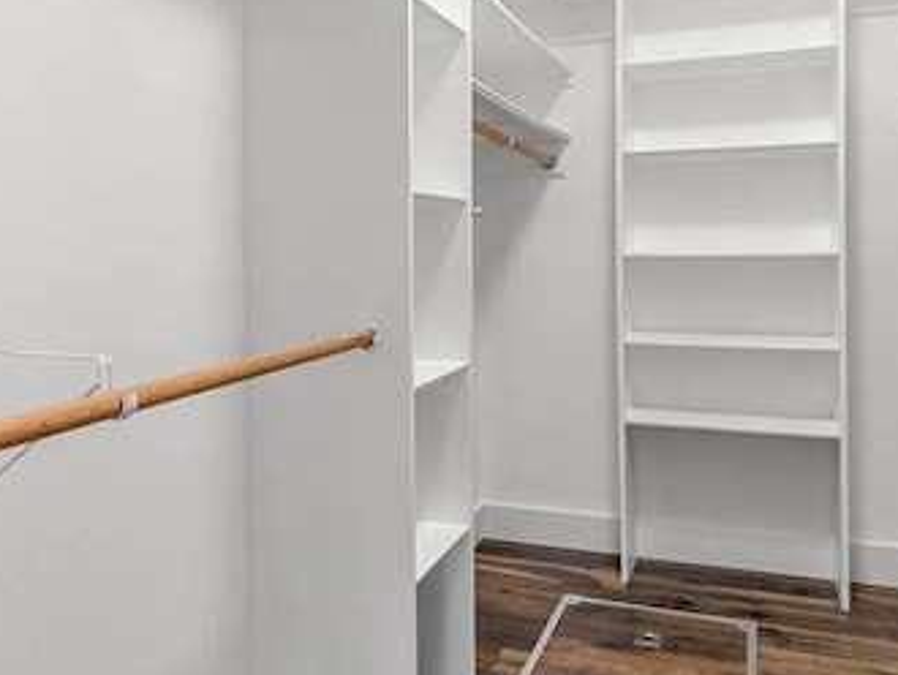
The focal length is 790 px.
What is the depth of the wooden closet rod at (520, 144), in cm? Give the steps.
Edges: (471, 125), (558, 166)
Physical size ≈ 32.0 cm
Size in the image = √((558 - 471)² + (166 - 125)²) = 96 px
Depth = focal length · physical size / size in the image = 790 · 32.0 / 96 = 263.3 cm
